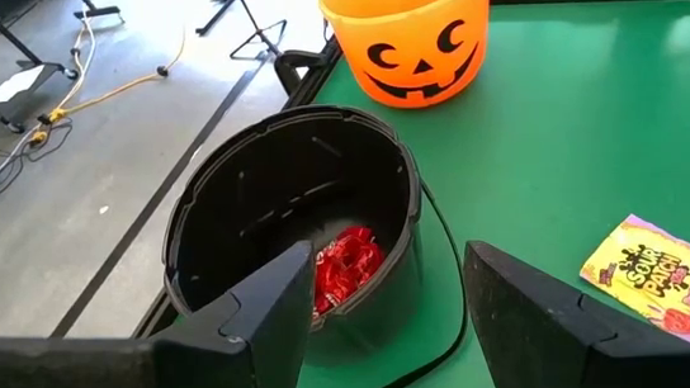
Relative to the camera, the point at column 365, row 51 sits at a depth of 39.8 cm.
The distance between the lens and the point at column 135, row 81 is 264.8 cm.
From the viewpoint of this photo, the point at column 12, row 260 is 195.7 cm away.
Relative to the camera, the point at column 286, row 261 sits at a depth of 9.1 cm.
The point at column 217, row 17 sits deeper in the scene than the point at column 439, row 364, by 250.6 cm.
